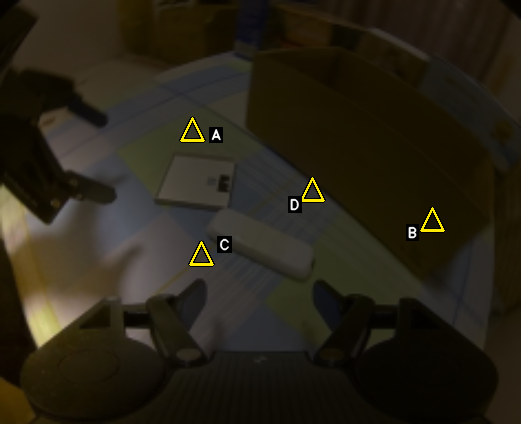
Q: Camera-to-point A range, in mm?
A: 349mm.
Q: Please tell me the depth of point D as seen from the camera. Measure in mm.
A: 314mm.
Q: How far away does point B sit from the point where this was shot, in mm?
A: 204mm.
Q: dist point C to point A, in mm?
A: 213mm.
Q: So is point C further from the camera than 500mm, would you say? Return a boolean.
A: False
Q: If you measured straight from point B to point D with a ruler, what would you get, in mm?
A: 159mm.
